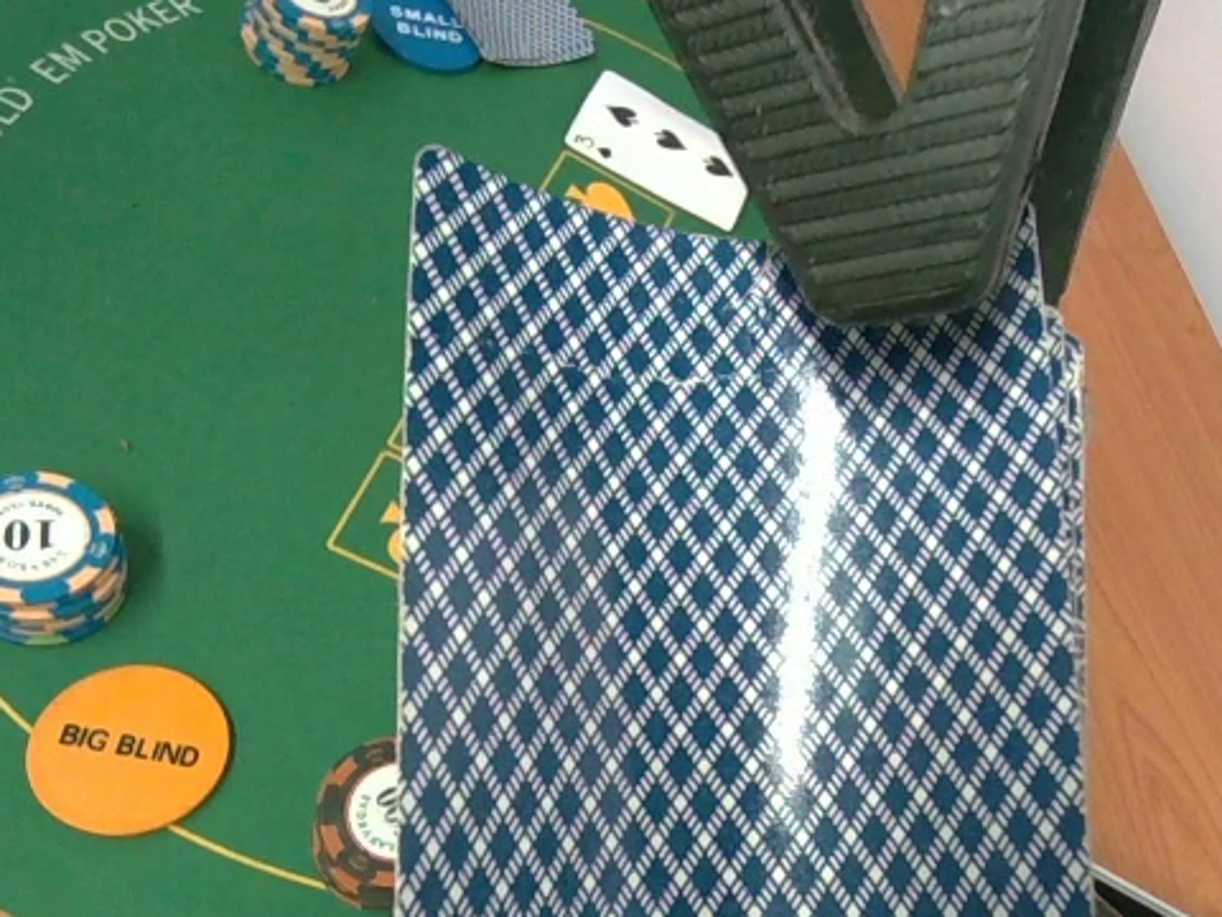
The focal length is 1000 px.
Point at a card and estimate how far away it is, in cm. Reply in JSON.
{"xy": [630, 133], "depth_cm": 46.5}
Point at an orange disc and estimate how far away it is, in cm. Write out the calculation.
Location: (133, 745)
Edges: (128, 666), (128, 834)
Size in the image = 834 - 666 = 168 px
Actual size ≈ 4.9 cm
Distance = focal length * actual size / size in the image = 1000 * 4.9 / 168 = 29.2 cm
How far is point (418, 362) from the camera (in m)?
0.079
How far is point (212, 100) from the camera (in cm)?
38.3
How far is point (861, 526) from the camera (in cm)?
8.3
